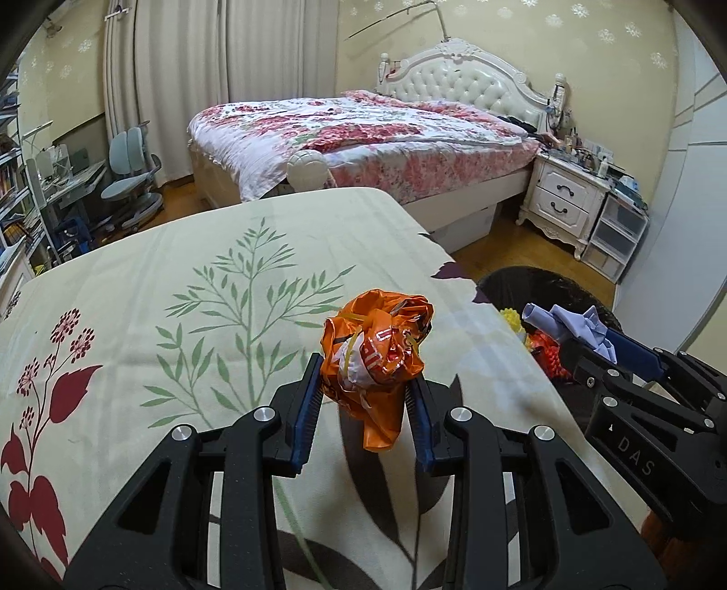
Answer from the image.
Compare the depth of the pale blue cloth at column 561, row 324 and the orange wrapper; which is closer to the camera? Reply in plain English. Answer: The orange wrapper sits closer.
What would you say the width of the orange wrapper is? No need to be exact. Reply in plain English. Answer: My estimate is 3 cm.
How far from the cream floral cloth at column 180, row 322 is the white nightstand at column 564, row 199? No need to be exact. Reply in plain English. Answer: About 192 cm, straight-line.
